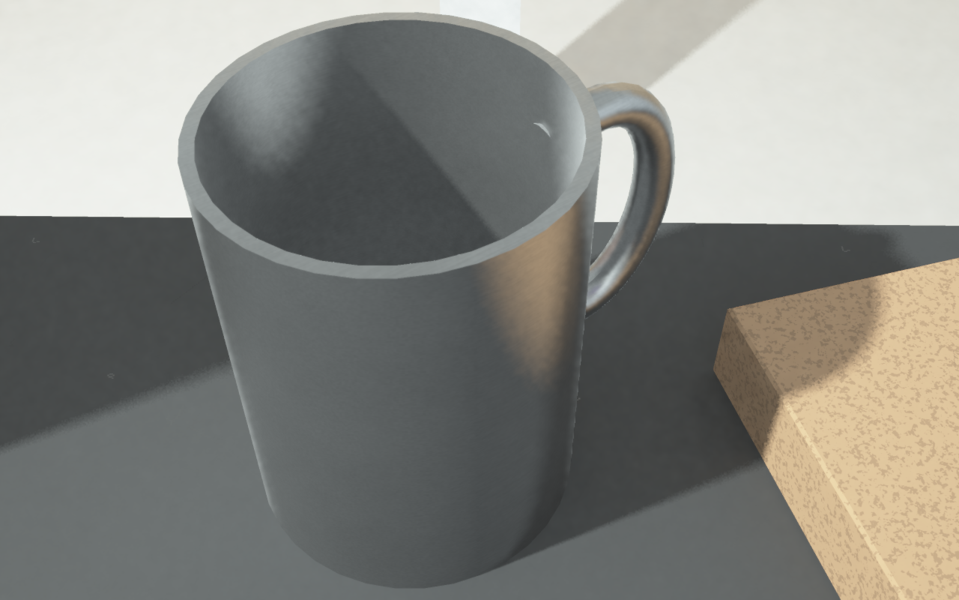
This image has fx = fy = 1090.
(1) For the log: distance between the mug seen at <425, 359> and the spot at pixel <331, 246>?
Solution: about 8.4 cm
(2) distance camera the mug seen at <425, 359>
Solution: about 19.3 cm
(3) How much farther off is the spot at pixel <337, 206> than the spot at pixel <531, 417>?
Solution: about 3.9 cm
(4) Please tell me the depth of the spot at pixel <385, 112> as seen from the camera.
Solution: about 24.6 cm
